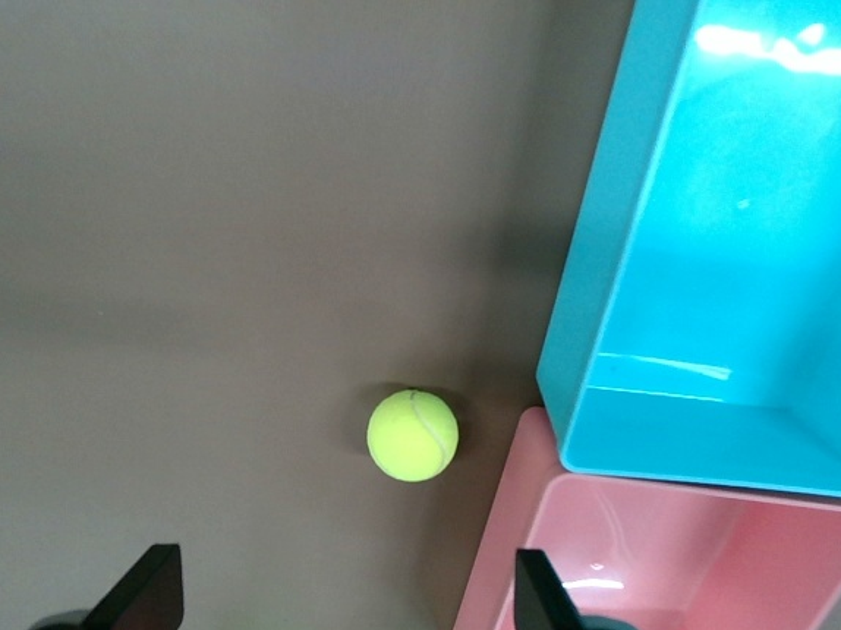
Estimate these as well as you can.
| closer_to_gripper the blue bin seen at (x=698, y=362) or the ball | the ball |
